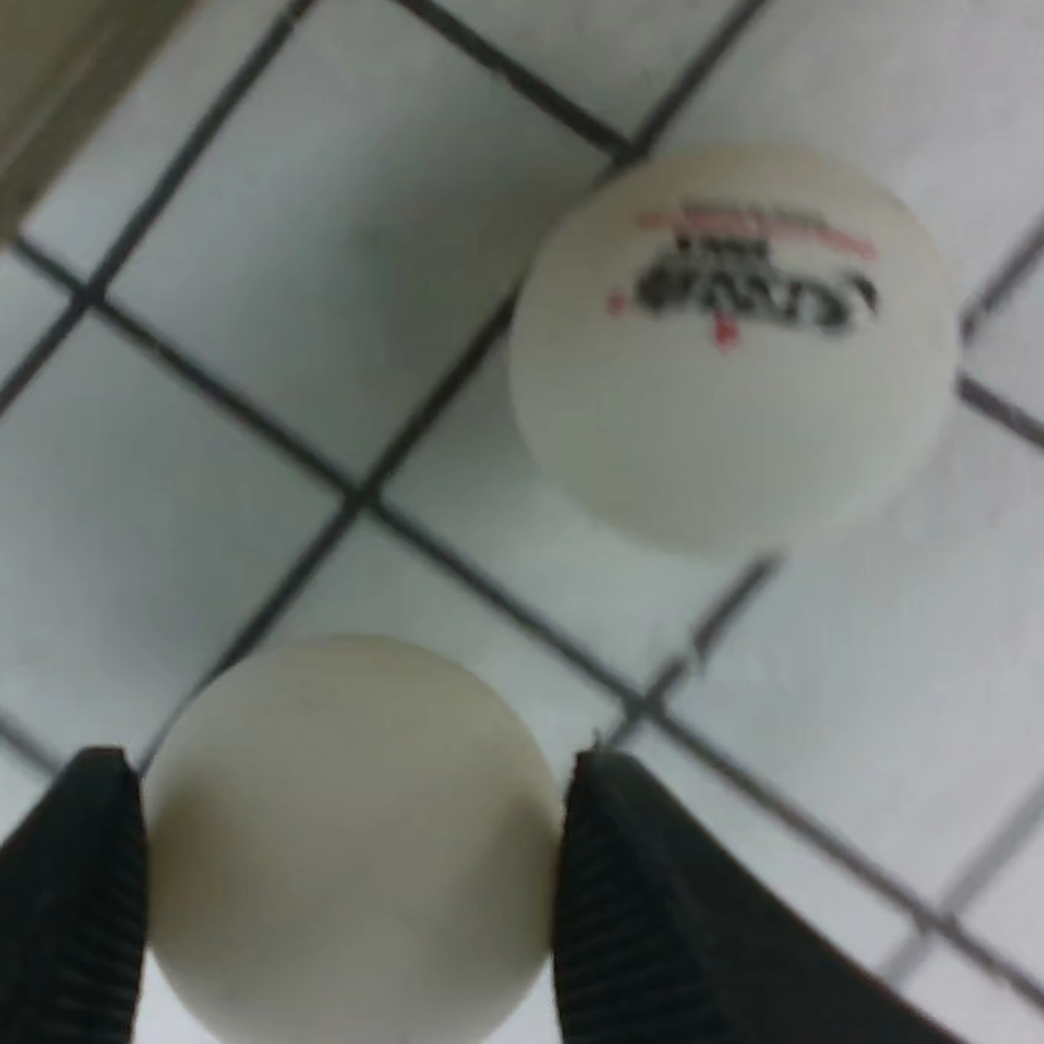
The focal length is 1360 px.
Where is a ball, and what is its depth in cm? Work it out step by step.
Pixel: (731, 350)
Opposite edges: (512, 392), (955, 309)
Span in pixels = √((955 − 512)² + (392 − 309)²) = 451 px
True span ≈ 3.9 cm
Distance = focal length × true span / span in pixels = 1360 × 3.9 / 451 = 11.8 cm
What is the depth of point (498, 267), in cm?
15.3
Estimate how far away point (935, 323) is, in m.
0.12
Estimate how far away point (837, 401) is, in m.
0.11
